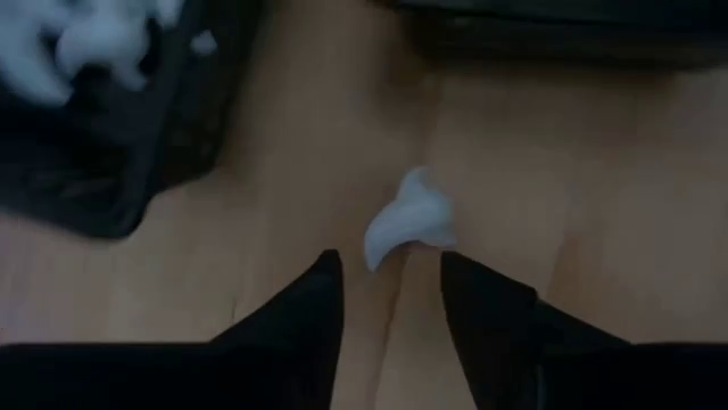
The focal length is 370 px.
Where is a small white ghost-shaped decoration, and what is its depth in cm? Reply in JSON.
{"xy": [413, 220], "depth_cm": 11.4}
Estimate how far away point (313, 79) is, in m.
0.119
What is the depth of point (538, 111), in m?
0.116
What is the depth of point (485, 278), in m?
0.086
